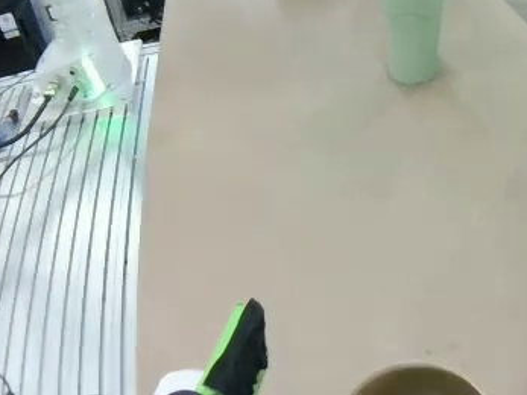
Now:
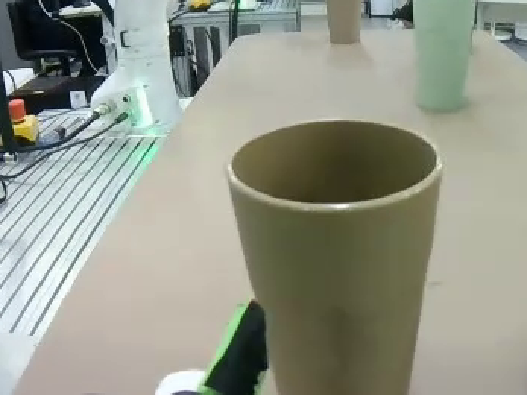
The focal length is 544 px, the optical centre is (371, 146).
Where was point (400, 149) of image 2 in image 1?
[457, 382]
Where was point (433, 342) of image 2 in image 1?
out of view
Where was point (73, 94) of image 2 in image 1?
[1, 18]
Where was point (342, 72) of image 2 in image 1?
[299, 21]
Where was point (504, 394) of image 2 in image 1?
out of view
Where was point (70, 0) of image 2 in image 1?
out of view
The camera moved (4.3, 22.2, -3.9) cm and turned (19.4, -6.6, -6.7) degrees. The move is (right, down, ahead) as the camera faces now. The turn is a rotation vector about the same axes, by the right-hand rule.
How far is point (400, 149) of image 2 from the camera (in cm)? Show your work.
Same point in image 1: (457, 382)
Lens distortion: too large to triangulate
Estimated depth ≈ 25.4 cm
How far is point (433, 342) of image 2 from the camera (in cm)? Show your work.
Same point in image 1: out of view, so can't triangulate
Estimated depth ≈ 33.9 cm
